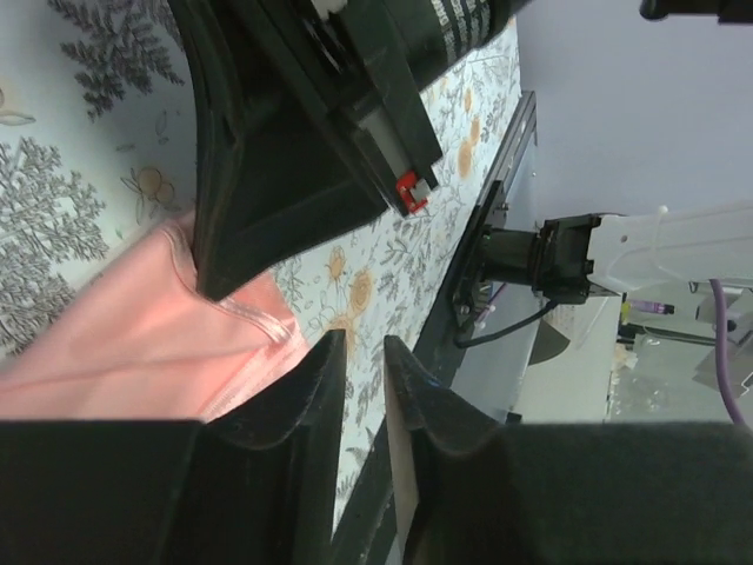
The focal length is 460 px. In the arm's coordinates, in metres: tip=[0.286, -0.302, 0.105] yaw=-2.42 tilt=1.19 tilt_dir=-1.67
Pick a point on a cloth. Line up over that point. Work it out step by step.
Cloth: at (139, 347)
Spot straight below the gripper: (183, 310)
Offset right in the picture ≈ -0.027 m
Offset up in the picture ≈ -0.007 m
Picture right, in the arm's axes = (cos(yaw), sin(yaw)) = (cos(-2.42), sin(-2.42)) = (-0.751, -0.661)
Picture up, in the arm's axes = (-sin(yaw), cos(yaw)) = (0.661, -0.751)
Move = offset right * picture right + offset up * picture up = -0.027 * (-0.751, -0.661) + (-0.007) * (0.661, -0.751) = (0.016, 0.023) m
Goal = tip + move = (0.286, -0.302) + (0.016, 0.023) = (0.302, -0.279) m
Distance to move = sqrt(0.016^2 + 0.023^2) = 0.028 m
Lined up already (within 0.02 m)? 0.028 >= 0.02, so no
